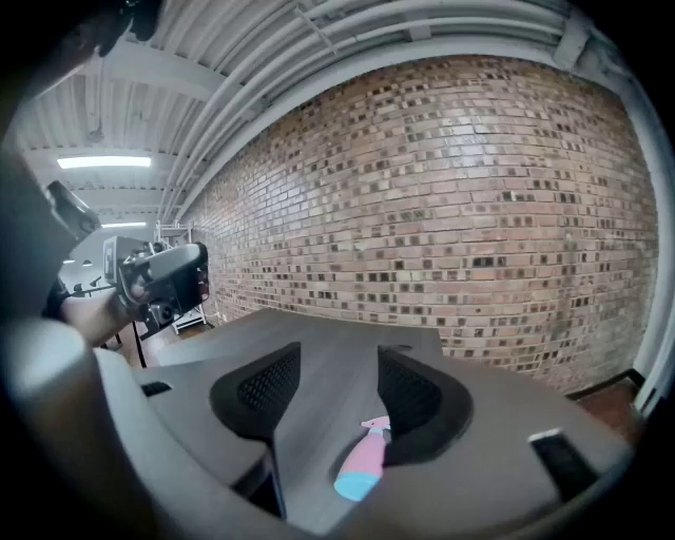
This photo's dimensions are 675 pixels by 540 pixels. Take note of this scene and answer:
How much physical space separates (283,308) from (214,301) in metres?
1.651

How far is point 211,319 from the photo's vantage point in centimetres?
227.4

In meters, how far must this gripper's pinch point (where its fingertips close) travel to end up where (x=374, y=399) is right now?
0.404

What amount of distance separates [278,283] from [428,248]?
1086mm

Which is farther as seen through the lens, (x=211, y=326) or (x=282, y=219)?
(x=211, y=326)

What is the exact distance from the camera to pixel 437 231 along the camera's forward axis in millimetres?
680

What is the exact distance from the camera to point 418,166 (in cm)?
67.1

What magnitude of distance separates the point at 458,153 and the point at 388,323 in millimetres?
967

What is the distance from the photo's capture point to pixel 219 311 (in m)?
1.989

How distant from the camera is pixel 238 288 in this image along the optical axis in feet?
5.196

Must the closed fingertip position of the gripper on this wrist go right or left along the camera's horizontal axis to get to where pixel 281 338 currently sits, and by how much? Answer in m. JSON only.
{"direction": "left", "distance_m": 0.277}

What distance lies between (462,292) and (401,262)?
34.3cm

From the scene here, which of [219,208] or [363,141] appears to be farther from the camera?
[219,208]

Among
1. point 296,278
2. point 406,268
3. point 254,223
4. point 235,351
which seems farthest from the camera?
point 254,223

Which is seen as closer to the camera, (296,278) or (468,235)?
(468,235)

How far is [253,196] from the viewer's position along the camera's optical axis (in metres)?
1.283

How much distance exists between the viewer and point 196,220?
2.178 metres

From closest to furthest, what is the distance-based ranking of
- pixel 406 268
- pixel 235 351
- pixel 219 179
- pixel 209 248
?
1. pixel 235 351
2. pixel 406 268
3. pixel 219 179
4. pixel 209 248

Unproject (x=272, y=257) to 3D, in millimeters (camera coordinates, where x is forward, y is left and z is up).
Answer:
(1236, 536, 68)

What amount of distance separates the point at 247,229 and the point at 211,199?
115.4cm

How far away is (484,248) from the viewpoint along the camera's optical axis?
58.1 centimetres

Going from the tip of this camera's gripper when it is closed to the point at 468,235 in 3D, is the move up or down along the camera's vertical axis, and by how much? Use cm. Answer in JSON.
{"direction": "up", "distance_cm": 19.5}

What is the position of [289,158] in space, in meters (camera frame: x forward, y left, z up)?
(1.041, 0.370, 0.815)

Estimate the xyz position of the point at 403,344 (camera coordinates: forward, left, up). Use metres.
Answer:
(0.587, -0.268, -0.322)

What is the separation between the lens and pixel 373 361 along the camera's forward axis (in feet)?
1.682

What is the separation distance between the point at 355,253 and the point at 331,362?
0.573 m

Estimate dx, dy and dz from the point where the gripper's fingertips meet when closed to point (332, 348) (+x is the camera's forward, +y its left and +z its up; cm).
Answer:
(51.4, 1.6, -29.3)
